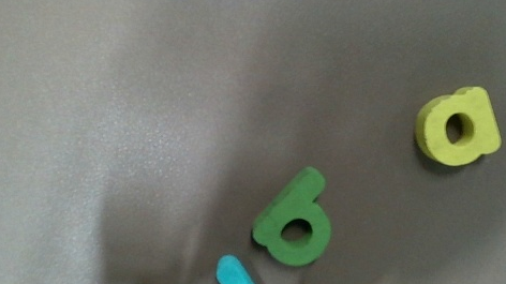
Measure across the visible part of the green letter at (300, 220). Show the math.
Physical span ≈ 2.5 cm
Edges: (276, 197), (327, 245)
Span in pixels = √((327 − 276)² + (245 − 197)²) = 70 px
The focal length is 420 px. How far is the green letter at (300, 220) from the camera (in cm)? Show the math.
Depth = focal length × physical span ÷ span in pixels = 420 × 2.5 ÷ 70 = 15.0 cm
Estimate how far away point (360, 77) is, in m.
0.146
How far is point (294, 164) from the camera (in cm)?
15.0
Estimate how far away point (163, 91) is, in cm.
14.5
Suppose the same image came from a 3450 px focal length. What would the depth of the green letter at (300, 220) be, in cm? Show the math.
Depth = focal length × physical span ÷ span in pixels = 3450 × 2.5 ÷ 70 = 123.2 cm
